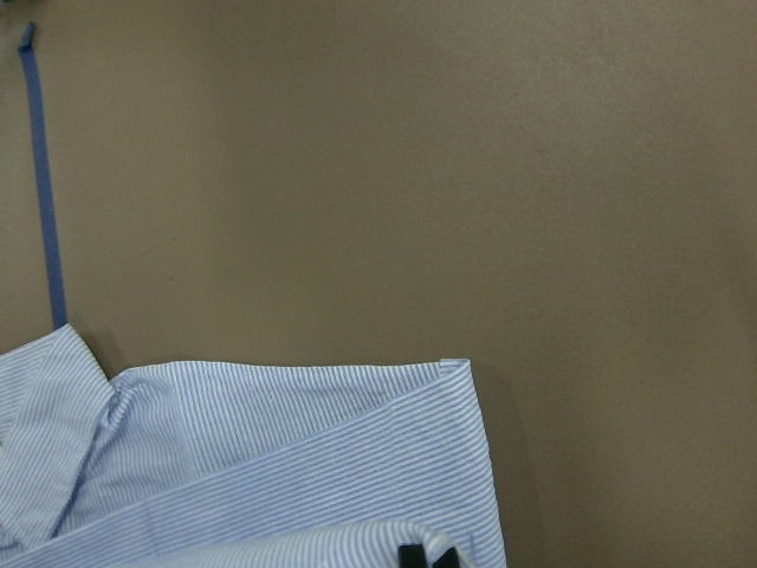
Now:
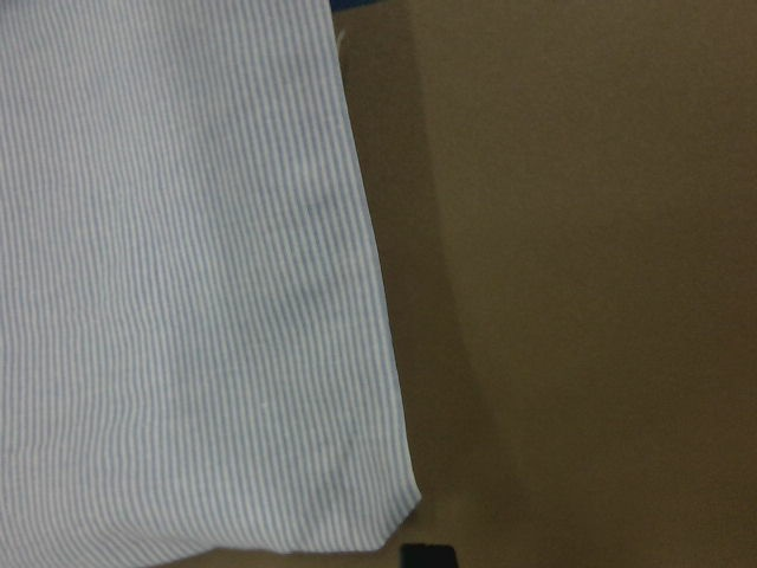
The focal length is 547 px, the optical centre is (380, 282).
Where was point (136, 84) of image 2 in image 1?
out of view
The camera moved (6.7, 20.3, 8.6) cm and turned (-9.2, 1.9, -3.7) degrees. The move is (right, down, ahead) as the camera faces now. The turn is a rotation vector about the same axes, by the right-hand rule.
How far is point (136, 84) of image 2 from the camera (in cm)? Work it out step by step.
Match in image 1: out of view, so can't triangulate
Depth by eye ≈ 18.1 cm
